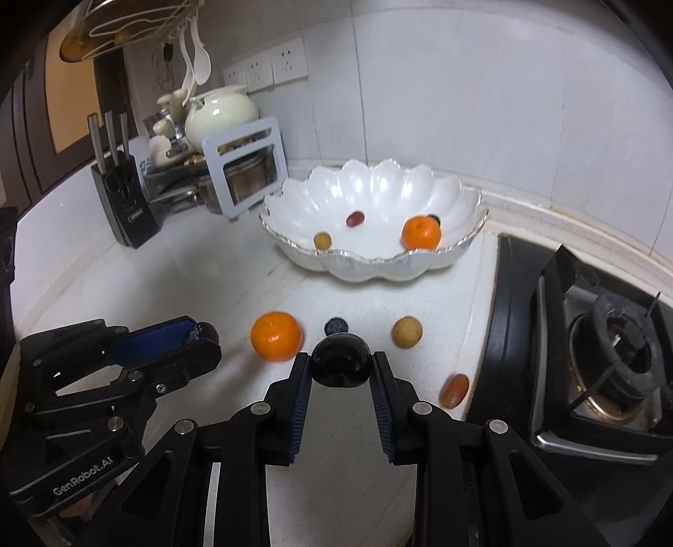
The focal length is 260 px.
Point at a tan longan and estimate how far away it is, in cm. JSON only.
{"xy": [407, 333], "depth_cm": 20.7}
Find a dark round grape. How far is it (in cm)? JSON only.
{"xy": [341, 360], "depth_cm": 11.1}
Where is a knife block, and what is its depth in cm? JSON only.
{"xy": [124, 198], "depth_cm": 39.4}
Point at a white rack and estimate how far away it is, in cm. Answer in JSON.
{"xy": [248, 168], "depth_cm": 44.9}
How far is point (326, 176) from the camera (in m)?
0.399
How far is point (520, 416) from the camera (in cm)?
14.9
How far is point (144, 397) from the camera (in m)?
0.078
